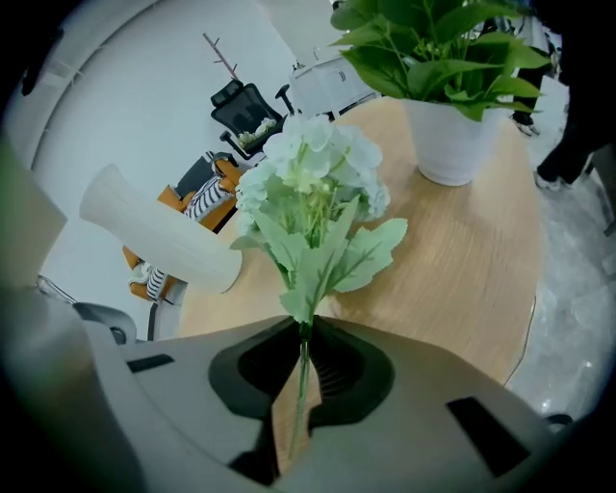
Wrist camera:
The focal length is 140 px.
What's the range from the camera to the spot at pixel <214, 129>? about 1.189 m
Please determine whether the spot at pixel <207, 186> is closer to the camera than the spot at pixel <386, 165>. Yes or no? no
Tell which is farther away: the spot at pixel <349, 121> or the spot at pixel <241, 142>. the spot at pixel <241, 142>
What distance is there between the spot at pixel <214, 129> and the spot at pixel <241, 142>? about 0.640 m
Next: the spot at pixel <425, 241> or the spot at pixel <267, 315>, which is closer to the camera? the spot at pixel <425, 241>
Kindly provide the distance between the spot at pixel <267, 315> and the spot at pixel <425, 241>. about 0.192 m
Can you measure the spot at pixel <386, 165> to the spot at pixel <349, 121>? about 0.270 m
